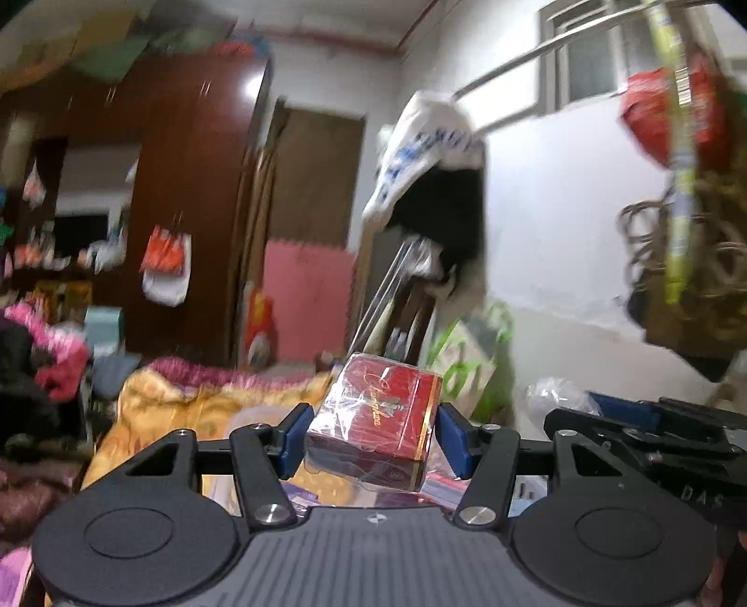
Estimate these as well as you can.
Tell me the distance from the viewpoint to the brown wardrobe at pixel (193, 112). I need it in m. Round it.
The camera is 1.74 m from the brown wardrobe at pixel (193, 112).

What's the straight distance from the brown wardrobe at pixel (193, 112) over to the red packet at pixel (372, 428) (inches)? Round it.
That's roughly 98 in.

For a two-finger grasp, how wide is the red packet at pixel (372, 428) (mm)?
Somewhere near 46 mm.

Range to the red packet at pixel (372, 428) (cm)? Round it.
Roughly 13 cm from the viewpoint.

